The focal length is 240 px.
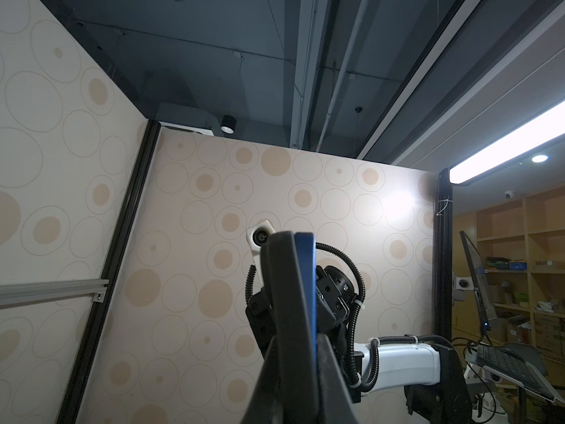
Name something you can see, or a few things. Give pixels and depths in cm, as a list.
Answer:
- phone (305,293): 7.0 cm

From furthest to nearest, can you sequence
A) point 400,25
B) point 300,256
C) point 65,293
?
point 400,25 → point 65,293 → point 300,256

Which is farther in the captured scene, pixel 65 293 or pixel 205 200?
pixel 205 200

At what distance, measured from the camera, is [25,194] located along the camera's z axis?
1.672 ft

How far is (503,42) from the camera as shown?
69.75 inches

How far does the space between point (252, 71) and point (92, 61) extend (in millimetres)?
2976

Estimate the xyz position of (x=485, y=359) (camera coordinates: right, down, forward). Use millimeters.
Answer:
(572, 387, 628)

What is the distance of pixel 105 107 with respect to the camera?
662mm

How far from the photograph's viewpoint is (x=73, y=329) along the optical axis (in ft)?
2.194

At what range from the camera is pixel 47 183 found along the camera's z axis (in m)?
0.548

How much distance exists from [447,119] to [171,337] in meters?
2.714

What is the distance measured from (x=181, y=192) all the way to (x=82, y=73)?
35.9 centimetres

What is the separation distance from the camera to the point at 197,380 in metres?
0.696

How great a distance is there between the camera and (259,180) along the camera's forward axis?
2.682 feet

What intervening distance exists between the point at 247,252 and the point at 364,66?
2.860m

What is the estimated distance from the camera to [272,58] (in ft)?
9.693

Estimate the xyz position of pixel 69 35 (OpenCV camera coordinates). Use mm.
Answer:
(-458, -357, 544)

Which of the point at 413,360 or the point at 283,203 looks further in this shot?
the point at 283,203
